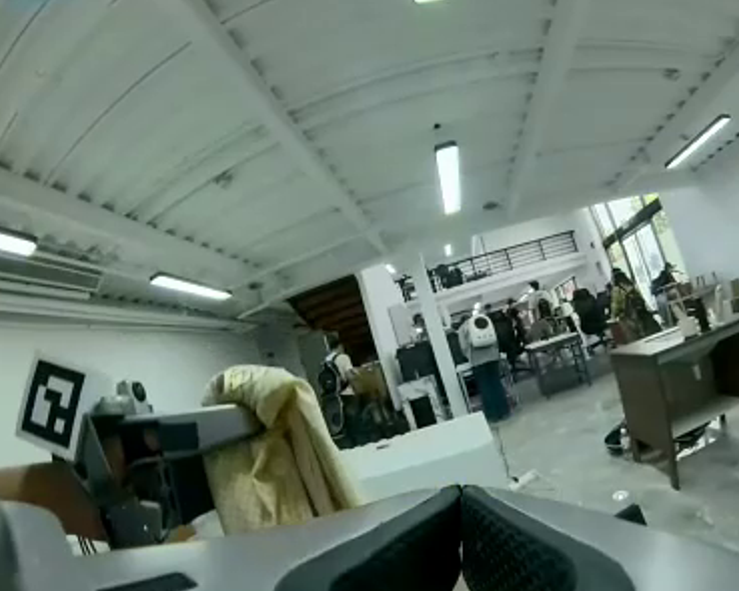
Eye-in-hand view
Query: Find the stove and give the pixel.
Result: not in this picture
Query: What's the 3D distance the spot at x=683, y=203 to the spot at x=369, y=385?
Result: ~6.11 m
